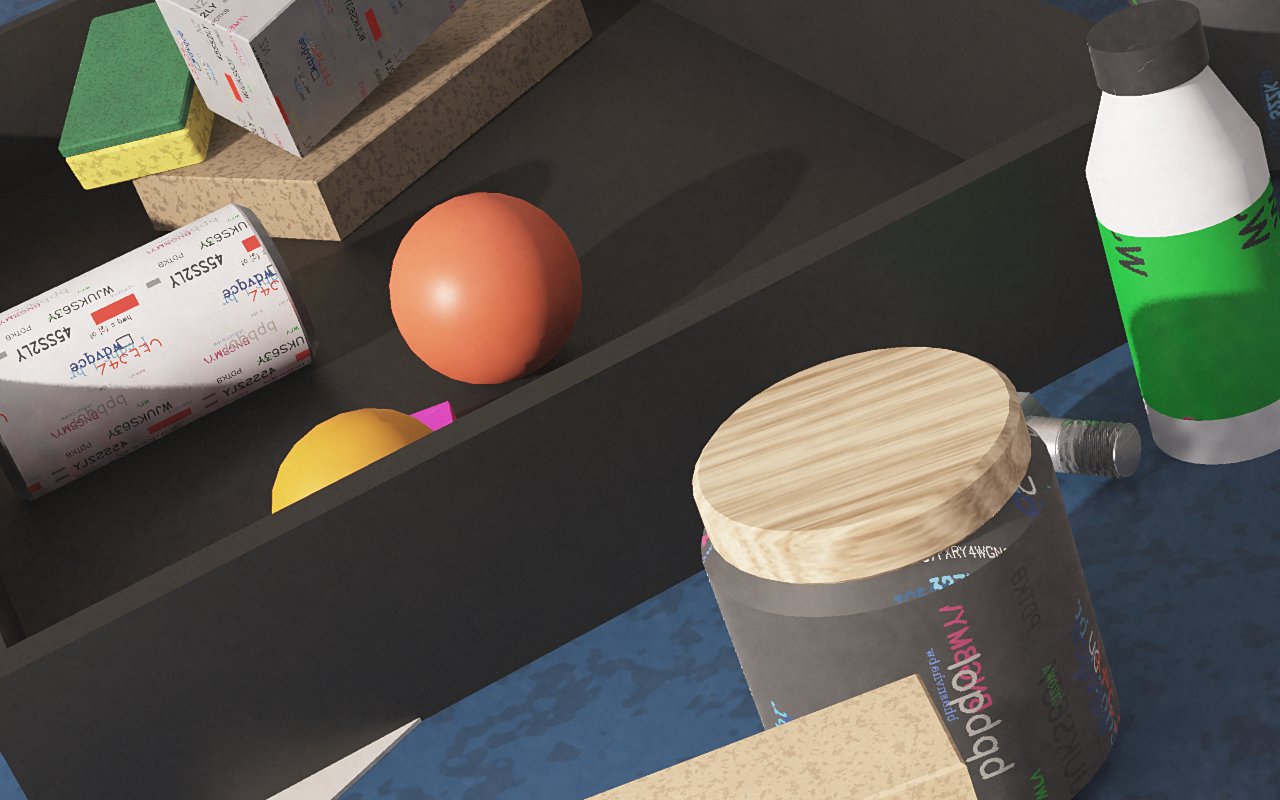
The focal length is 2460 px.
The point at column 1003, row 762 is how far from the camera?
~57.1 cm

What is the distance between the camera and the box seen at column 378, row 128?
~103.4 cm

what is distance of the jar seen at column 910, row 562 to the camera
~54.6 cm

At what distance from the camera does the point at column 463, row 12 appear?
~112.6 cm

